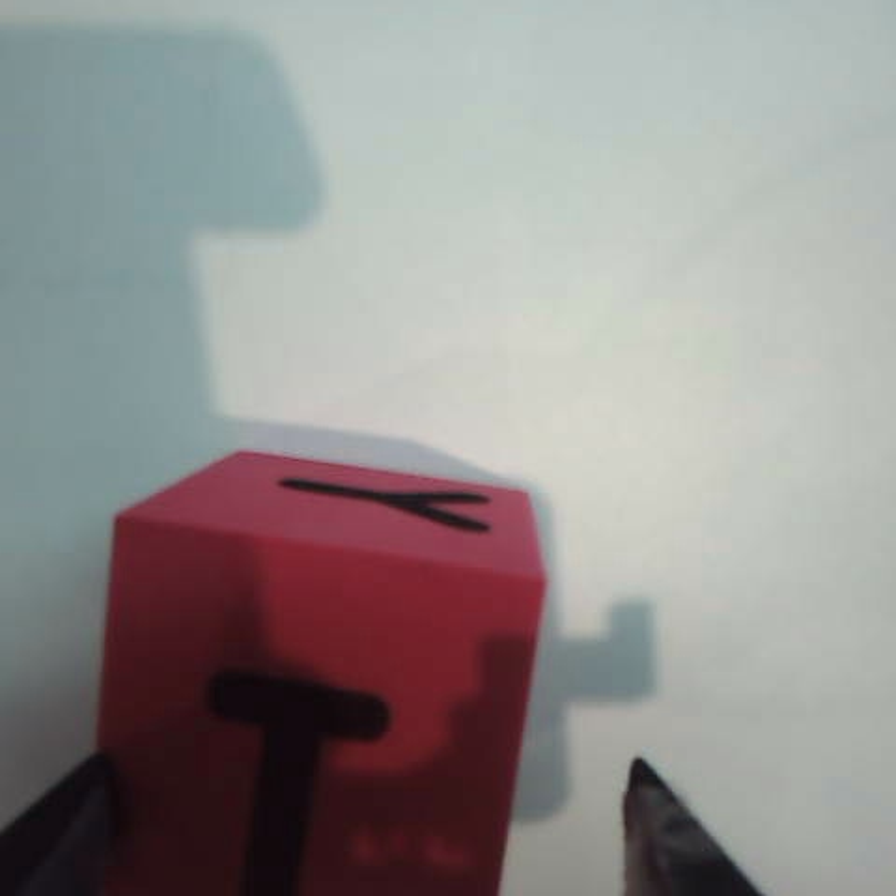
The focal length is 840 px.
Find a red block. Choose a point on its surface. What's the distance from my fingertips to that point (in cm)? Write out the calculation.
Where the fingertips would meet: at (366, 789), depth ≈ 9.5 cm
Red block: at (327, 583), depth ≈ 9.3 cm
Ahead = object depth - fingertip depth = 9.3 - 9.5 = -0.2 cm
Right of the fingertips ≈ -0.4 cm
Down from the fingertips ≈ -2.3 cm
Distance = √(ahead² + right² + down²) = √((-0.2)² + (-0.4)² + (-2.3)²) = 2.3 cm
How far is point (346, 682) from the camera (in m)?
0.094
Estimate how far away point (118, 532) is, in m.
0.092
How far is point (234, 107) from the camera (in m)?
0.136
